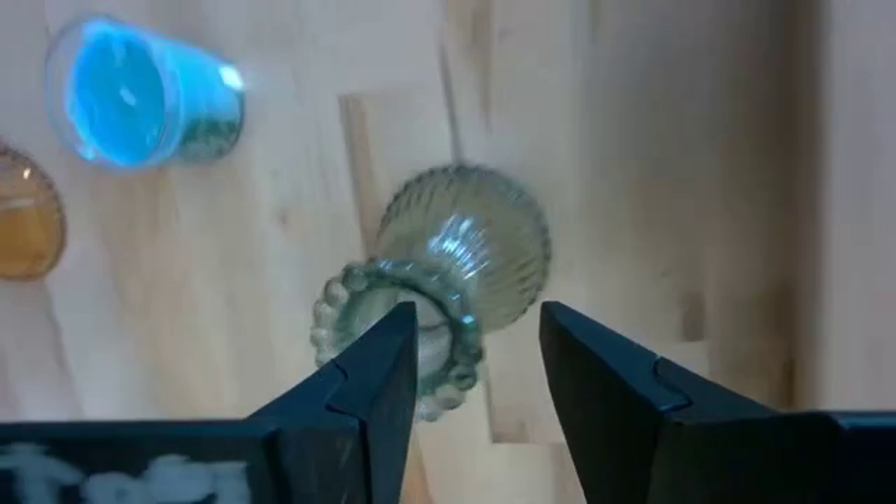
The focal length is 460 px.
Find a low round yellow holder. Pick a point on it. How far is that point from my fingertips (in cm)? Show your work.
Where the fingertips would meet: pixel (489, 325), depth ≈ 10.9 cm
Low round yellow holder: pixel (32, 217), depth ≈ 21.6 cm
Ahead = object depth − fingertip depth = 21.6 − 10.9 = 10.7 cm
Right of the fingertips ≈ -20.8 cm
Down from the fingertips ≈ -3.3 cm
Distance = √(ahead² + right² + down²) = √(10.7² + (-20.8)² + (-3.3)²) = 23.6 cm
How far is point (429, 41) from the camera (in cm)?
17.0
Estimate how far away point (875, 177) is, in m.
0.111
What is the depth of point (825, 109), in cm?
11.1
